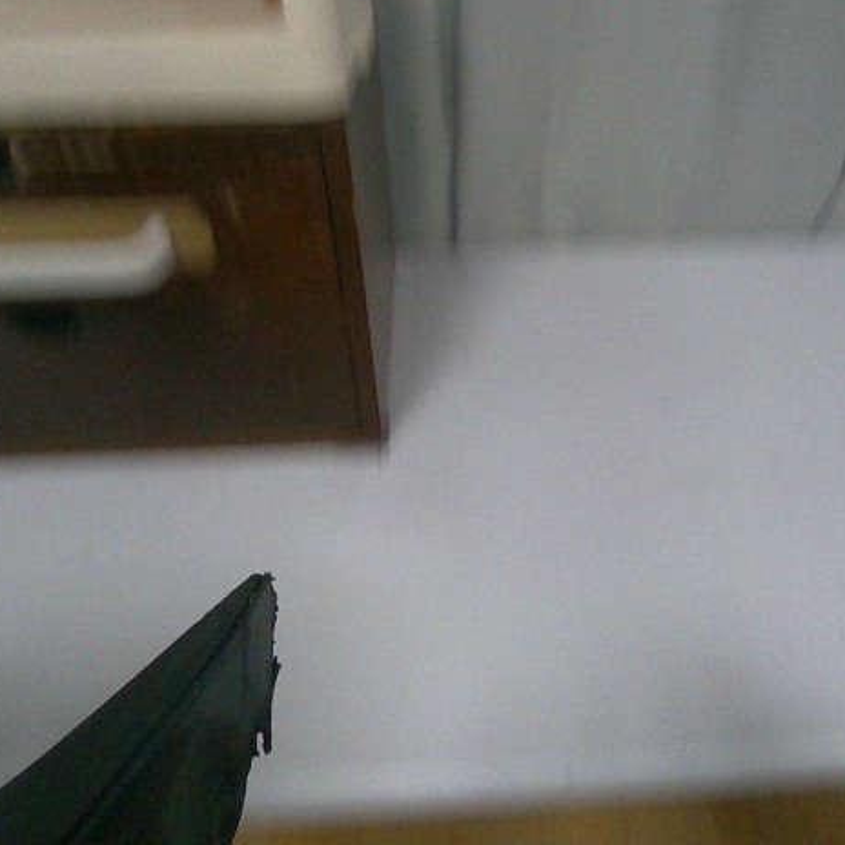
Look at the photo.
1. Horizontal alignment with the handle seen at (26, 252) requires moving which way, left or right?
Left, that's it.
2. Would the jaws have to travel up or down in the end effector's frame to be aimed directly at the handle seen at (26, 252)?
Move down.
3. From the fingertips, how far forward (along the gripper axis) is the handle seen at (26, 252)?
Close to 251 millimeters.
